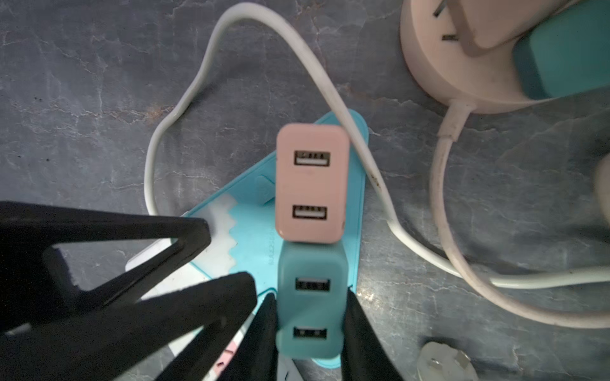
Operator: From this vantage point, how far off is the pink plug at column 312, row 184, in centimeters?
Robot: About 7.6 centimeters.
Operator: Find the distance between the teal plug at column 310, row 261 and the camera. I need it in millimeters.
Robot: About 76 millimeters.
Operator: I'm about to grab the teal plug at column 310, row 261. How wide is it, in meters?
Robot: About 0.025 meters.
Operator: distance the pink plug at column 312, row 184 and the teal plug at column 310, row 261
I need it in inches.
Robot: About 1.0 inches.
